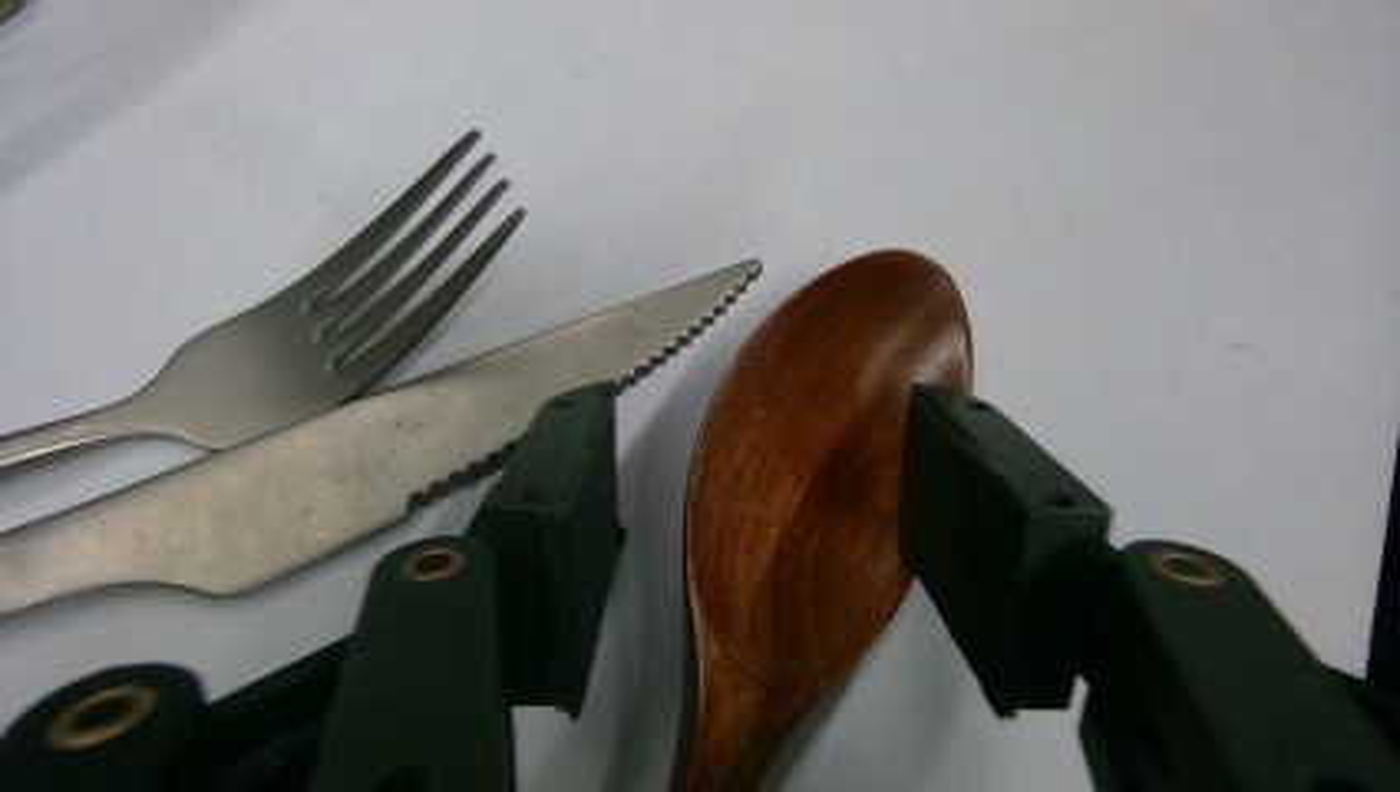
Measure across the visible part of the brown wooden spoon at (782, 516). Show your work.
Actual span ≈ 2.7 cm
Opposite edges: (689, 487), (903, 554)
Apparent span = √((903 - 689)² + (554 - 487)²) = 224 px
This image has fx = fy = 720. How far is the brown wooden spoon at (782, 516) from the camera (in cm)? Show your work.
Distance from the camera = focal length × actual span / apparent span = 720 × 2.7 / 224 = 8.7 cm
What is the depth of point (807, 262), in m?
0.131
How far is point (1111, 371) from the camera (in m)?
0.129
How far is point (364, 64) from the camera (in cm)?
13.8
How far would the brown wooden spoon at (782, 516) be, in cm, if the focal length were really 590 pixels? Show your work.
Distance from the camera = focal length × actual span / apparent span = 590 × 2.7 / 224 = 7.1 cm
